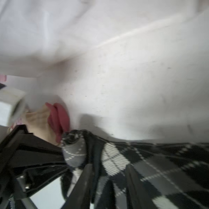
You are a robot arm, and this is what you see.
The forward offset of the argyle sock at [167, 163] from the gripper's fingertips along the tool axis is 5 millimeters.
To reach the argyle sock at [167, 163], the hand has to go right.
